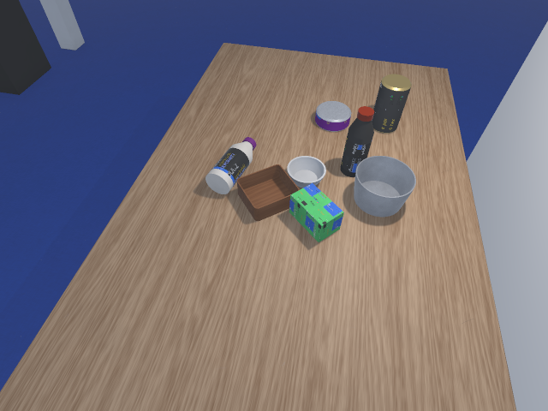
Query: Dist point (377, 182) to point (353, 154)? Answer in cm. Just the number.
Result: 9
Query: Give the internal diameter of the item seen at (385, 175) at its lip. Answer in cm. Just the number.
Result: 11
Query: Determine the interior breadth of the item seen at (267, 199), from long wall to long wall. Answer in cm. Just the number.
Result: 8
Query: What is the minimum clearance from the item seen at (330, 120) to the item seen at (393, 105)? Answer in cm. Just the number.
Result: 5
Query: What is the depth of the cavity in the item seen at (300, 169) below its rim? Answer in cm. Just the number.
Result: 3
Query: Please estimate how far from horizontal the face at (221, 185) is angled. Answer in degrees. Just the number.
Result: 90
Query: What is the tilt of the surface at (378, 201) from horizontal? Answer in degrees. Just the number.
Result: 84
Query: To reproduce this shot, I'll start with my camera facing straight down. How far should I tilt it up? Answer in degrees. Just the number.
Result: 40
